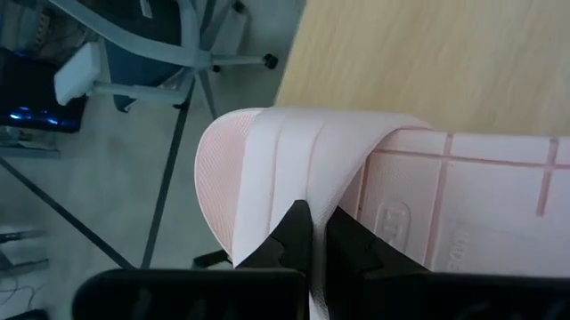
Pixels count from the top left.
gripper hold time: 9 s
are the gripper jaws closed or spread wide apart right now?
They look closed or nearly closed, with the tips close together at the bottom centre.
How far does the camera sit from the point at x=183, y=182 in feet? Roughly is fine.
Depth: 6 feet.
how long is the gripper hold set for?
9 seconds
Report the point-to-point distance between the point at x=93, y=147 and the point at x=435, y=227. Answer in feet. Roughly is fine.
That's roughly 9 feet.
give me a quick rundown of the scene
A pale pink slide sandal sits at the edge of a light wood surface, with black gripper jaws right up against its strap. Below is a grey floor with an office chair on casters and some dark equipment off to the left.
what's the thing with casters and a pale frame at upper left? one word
Chair
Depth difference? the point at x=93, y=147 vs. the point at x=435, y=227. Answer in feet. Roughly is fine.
The point at x=93, y=147 is farther by 7 feet.
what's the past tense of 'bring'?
Brought
